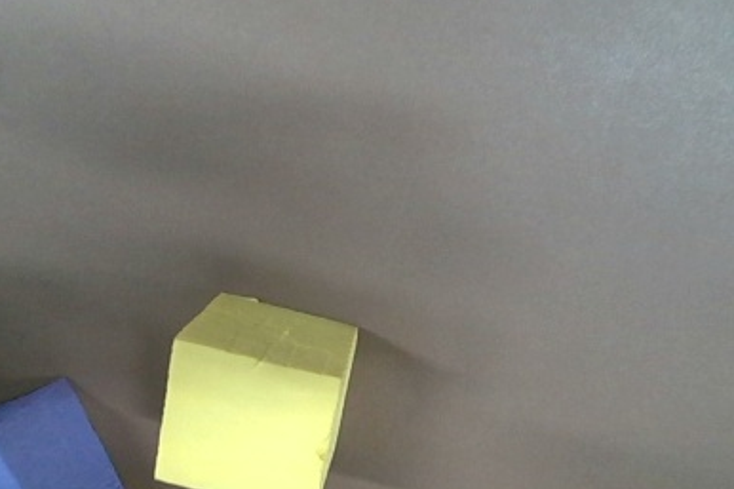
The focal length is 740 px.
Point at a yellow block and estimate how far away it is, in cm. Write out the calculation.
Location: (259, 371)
Opposite edges: (170, 380), (339, 423)
Span in the image = √((339 - 170)² + (423 - 380)²) = 174 px
Actual span ≈ 6.4 cm
Depth = focal length × actual span / span in the image = 740 × 6.4 / 174 = 27.2 cm
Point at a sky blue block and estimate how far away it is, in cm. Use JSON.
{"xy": [23, 461], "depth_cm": 29.7}
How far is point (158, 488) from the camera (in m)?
0.348
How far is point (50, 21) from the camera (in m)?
0.305
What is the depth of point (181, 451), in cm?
27.5
